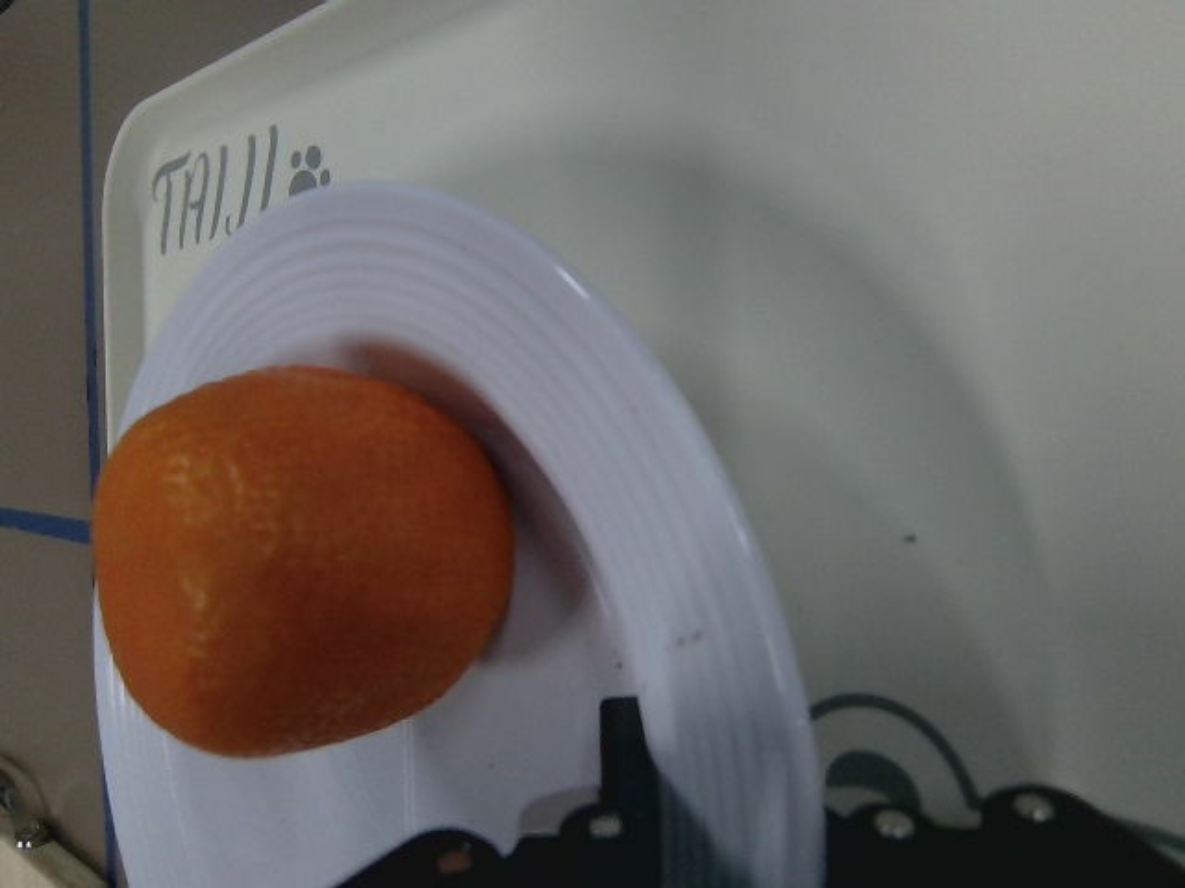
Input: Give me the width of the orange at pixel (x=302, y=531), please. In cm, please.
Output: Best guess: 7.6 centimeters.
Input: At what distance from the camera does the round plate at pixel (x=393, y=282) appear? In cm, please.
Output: That's 15.7 centimeters.
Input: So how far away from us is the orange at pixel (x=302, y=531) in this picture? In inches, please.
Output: Its depth is about 5.6 inches.
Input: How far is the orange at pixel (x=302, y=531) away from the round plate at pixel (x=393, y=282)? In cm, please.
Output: ~4.8 centimeters
